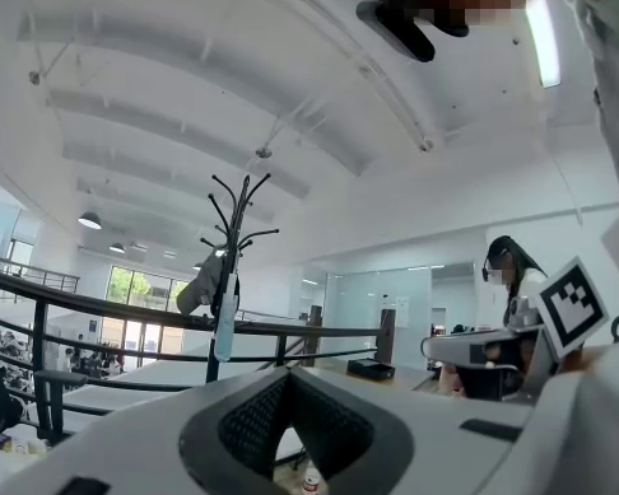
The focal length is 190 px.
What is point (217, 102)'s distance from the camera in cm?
220.6

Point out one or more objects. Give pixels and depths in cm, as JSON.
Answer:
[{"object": "slim pale umbrella", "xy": [226, 326], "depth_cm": 63.3}, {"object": "black railing", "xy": [111, 313], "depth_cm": 57.3}, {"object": "black coat stand", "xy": [238, 216], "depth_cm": 83.7}]

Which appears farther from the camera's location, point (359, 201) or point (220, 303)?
point (359, 201)

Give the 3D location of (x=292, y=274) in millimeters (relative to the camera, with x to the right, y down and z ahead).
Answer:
(-375, 589, 4185)

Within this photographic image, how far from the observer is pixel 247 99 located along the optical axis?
2049 mm

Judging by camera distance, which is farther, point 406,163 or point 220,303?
point 406,163

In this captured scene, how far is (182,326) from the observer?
783mm

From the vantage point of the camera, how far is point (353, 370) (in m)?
1.220

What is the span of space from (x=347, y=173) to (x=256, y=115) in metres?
1.814

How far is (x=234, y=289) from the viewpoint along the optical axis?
707 mm

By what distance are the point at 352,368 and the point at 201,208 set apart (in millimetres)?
4669

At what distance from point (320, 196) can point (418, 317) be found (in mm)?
3207

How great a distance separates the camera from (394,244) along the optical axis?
103.16 inches

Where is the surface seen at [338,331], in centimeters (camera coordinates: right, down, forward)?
(25.7, 71.6, 155.3)

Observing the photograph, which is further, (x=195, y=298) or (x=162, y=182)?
(x=162, y=182)

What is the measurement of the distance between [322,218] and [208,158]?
241.7 centimetres

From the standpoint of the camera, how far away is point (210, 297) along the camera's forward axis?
25.66 inches

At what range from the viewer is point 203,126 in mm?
2571
